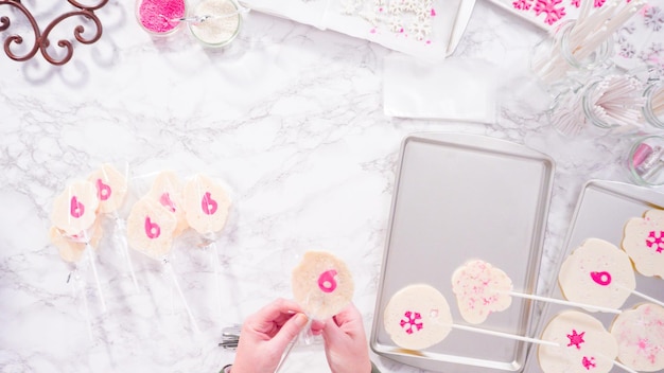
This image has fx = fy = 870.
How wide does the white lollipop stick at x=564, y=302 measure?
Answer: 0.4 cm
Can I get the width of the glass jar with sticks at x=599, y=105?
Options: 9.6 cm | 6.5 cm | 20.7 cm | 14.1 cm
Answer: 6.5 cm
Would the cookie pop on stick at x=427, y=320 go between two walls 14 cm apart?
Options: Yes | No
Answer: Yes
How distant is the glass jar with sticks at x=599, y=105 from the cookie pop on stick at x=427, y=320?
Options: 36.9 cm | 25.9 cm | 52.6 cm | 75.0 cm
Answer: 36.9 cm
wondering how long the cookie pop on stick at x=427, y=320 is
Options: 13.9 cm | 24.2 cm
Answer: 24.2 cm
